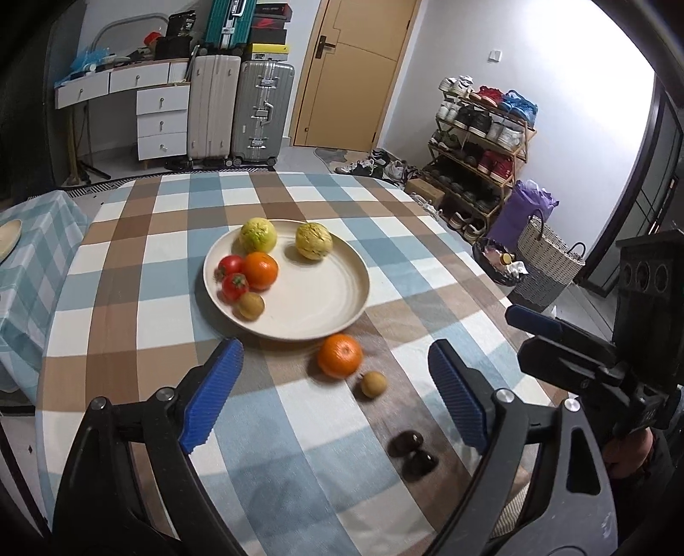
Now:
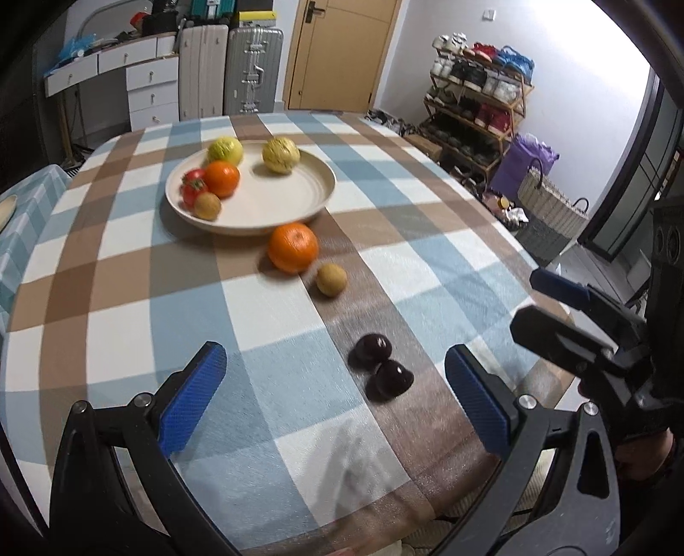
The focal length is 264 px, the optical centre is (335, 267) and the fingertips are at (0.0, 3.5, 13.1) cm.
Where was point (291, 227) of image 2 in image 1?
[338, 339]
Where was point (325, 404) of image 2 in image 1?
[370, 485]
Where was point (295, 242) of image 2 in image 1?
[344, 355]
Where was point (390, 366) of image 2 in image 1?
[422, 455]
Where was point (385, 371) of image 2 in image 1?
[418, 458]
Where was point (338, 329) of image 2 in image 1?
[379, 425]
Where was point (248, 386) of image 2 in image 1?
[311, 477]
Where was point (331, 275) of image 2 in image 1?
[374, 382]
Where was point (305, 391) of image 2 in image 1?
[354, 476]
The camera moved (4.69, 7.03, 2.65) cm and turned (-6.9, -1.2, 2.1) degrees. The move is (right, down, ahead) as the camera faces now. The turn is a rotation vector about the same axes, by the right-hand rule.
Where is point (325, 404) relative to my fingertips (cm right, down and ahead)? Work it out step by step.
Match in image 1: (370, 485)
Lens distortion: too large to triangulate
Depth by eye ≈ 15.3 cm
Right of the camera ≈ -0.7 cm
Down from the camera ≈ 8.8 cm
From the fingertips = (right, down, depth) - fingertips = (-0.7, 8.8, 15.3) - (0.0, 3.5, 13.1) = (-0.7, 5.3, 2.2) cm
Between the fingers? no
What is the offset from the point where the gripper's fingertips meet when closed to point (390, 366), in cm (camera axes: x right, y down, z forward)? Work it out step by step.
Match in image 1: (422, 455)
Lens distortion: too large to triangulate
Depth by eye ≈ 15.9 cm
Right of the camera ≈ 3.5 cm
Down from the camera ≈ 6.4 cm
From the fingertips = (right, down, depth) - fingertips = (3.5, 6.4, 15.9) - (0.0, 3.5, 13.1) = (3.5, 2.9, 2.8) cm
Between the fingers? no
